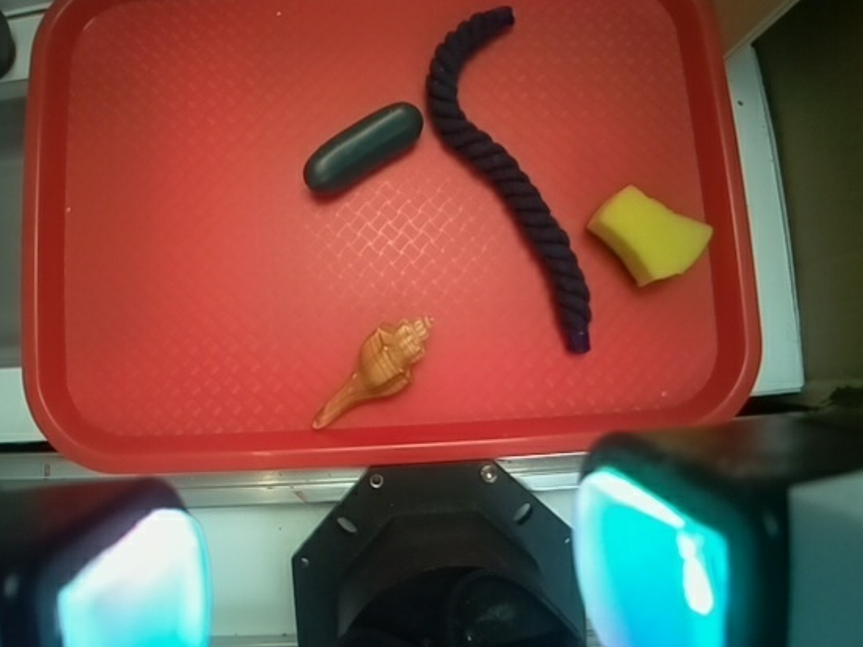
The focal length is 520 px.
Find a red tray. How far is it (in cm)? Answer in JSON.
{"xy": [77, 257], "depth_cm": 29.1}
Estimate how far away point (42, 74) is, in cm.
28.6
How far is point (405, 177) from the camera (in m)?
0.296
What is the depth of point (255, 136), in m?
0.297
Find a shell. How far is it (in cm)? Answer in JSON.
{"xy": [377, 371], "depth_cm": 26.5}
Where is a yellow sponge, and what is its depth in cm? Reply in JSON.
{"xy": [649, 235], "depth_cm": 27.2}
